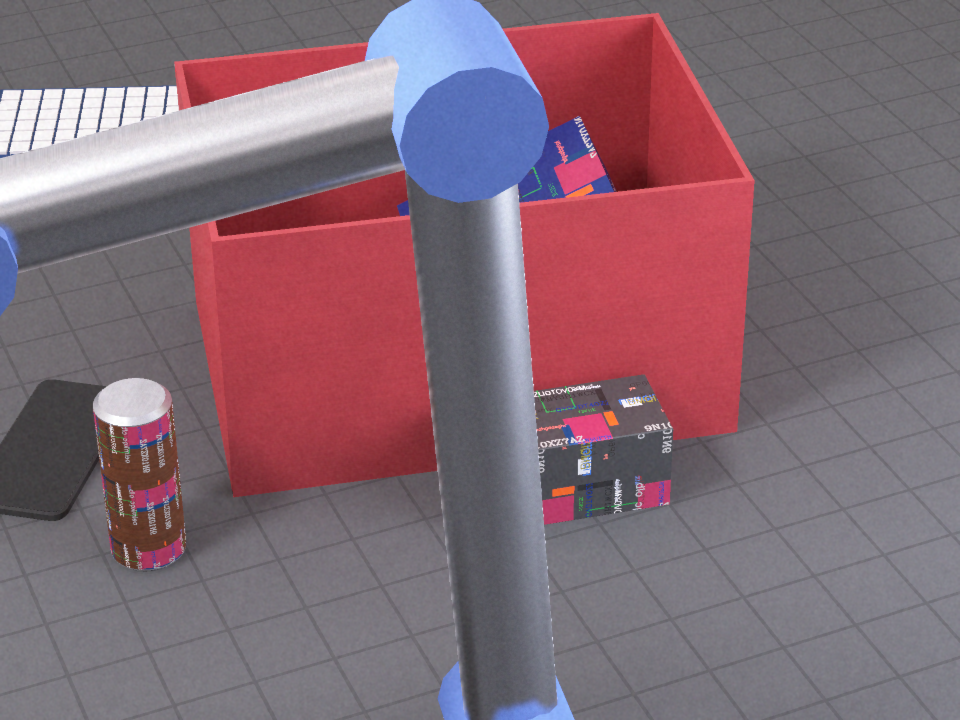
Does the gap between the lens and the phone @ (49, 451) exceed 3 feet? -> Yes.
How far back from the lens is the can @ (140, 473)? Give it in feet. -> Approx. 5.3 feet.
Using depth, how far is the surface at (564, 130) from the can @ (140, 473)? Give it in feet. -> Approx. 1.5 feet.
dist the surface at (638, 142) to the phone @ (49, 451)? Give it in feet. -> Approx. 1.8 feet.
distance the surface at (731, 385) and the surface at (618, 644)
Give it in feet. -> Approx. 0.8 feet.
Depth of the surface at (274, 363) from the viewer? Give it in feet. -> Approx. 5.5 feet.
